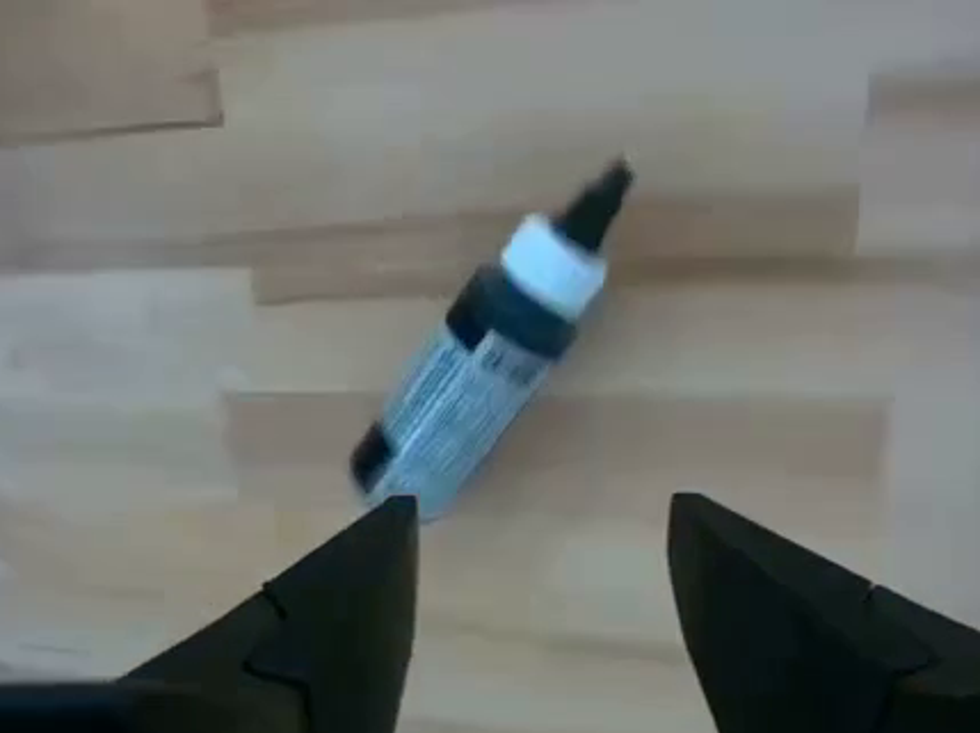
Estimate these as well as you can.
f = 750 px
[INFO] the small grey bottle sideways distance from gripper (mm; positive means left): +11
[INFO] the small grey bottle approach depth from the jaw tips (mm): 97
